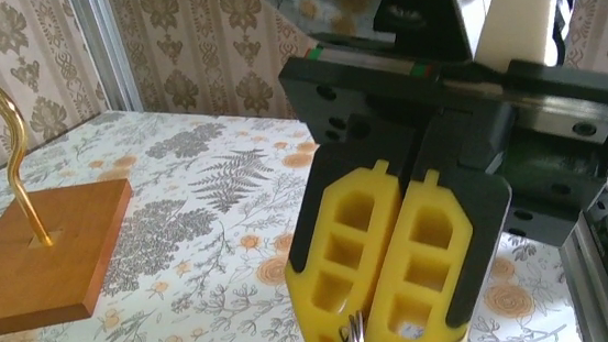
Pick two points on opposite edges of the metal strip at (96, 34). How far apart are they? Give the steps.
Actual size ≈ 5.5 cm
Endpoints: (85, 39), (117, 27)
Size in the image = √((117 − 85)² + (39 − 27)²) = 34 px
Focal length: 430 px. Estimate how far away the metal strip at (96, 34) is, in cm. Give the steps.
Depth = focal length × actual size / size in the image = 430 × 5.5 / 34 = 69.6 cm
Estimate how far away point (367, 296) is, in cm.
11.5
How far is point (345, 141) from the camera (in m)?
0.126
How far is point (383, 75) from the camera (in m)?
0.122
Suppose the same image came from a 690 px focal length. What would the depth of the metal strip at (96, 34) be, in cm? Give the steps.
Depth = focal length × actual size / size in the image = 690 × 5.5 / 34 = 111.6 cm
